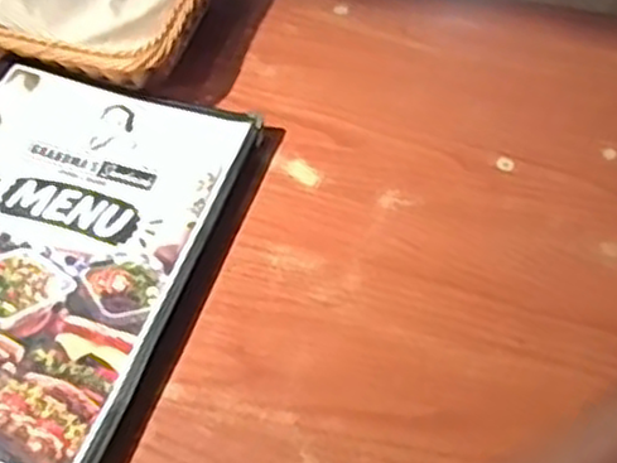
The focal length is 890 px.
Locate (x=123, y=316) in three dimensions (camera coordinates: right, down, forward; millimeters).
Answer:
(-124, 56, 604)

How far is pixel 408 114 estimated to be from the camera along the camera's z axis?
710mm

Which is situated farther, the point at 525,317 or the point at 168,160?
the point at 168,160

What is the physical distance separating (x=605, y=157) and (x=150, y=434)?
0.387 meters

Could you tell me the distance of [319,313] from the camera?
0.616 meters

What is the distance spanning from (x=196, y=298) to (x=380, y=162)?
7.05 inches

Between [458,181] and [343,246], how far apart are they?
103 mm

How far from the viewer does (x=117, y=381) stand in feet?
1.885

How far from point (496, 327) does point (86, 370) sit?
27.0 centimetres

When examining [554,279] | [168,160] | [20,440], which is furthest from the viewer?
[168,160]

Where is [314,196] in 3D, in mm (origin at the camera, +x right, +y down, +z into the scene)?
(5, -27, 670)

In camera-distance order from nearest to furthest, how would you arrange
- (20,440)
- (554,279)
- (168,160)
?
1. (20,440)
2. (554,279)
3. (168,160)

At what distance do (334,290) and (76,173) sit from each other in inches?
8.61

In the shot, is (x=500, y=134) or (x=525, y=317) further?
(x=500, y=134)

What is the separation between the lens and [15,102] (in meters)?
0.704

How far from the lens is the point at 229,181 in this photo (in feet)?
2.186

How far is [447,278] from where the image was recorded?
0.627m

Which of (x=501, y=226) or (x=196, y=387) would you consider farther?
(x=501, y=226)

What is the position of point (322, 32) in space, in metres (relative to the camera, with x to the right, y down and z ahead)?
(0.013, -0.178, 0.781)

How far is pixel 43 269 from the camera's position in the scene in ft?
2.069

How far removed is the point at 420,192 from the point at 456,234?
43 mm

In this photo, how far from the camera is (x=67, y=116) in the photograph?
2.276ft

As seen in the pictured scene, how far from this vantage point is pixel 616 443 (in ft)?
0.922
